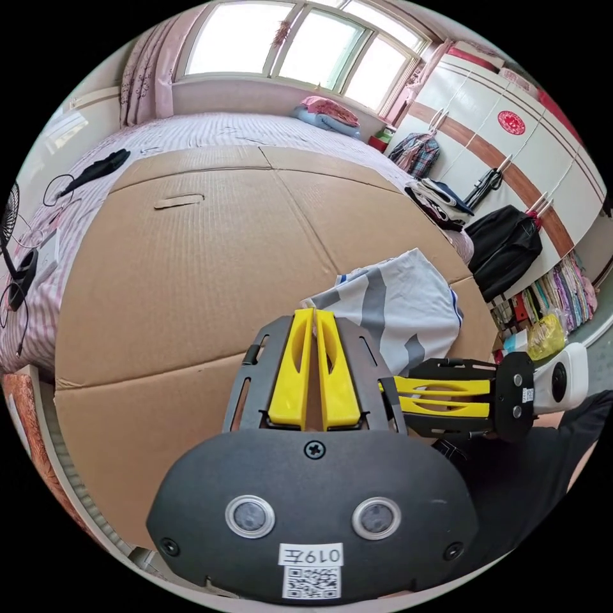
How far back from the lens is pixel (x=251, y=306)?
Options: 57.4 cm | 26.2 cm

26.2 cm

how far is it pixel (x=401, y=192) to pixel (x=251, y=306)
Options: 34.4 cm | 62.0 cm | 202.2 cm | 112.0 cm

112.0 cm

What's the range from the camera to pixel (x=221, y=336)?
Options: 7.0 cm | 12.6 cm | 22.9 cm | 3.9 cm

22.9 cm

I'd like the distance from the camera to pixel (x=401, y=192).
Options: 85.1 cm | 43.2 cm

85.1 cm

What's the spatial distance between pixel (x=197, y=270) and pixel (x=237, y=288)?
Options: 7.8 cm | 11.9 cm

7.8 cm

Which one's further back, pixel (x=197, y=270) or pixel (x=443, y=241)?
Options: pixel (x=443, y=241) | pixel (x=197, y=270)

pixel (x=443, y=241)

